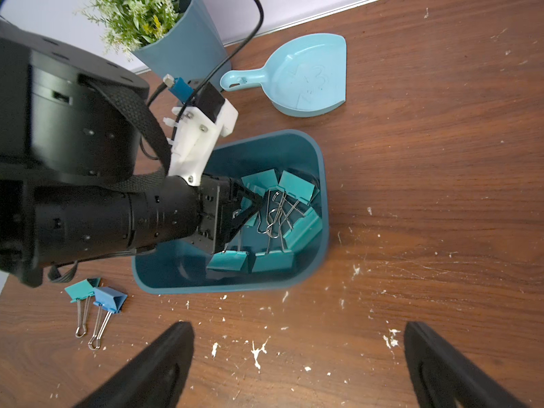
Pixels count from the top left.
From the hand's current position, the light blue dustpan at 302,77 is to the right.
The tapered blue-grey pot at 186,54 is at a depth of 35.4 centimetres.
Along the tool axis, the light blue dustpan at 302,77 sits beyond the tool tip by 36.3 centimetres.
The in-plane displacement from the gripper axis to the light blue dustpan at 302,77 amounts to 2.5 centimetres right and 9.5 centimetres up.
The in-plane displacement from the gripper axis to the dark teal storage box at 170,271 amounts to 16.1 centimetres left and 13.2 centimetres down.
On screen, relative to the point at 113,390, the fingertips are higher.
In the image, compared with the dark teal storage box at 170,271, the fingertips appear lower.
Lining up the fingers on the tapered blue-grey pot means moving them 15.6 centimetres left and 12.4 centimetres up.
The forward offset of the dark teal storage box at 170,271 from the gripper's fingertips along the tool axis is 18.3 centimetres.
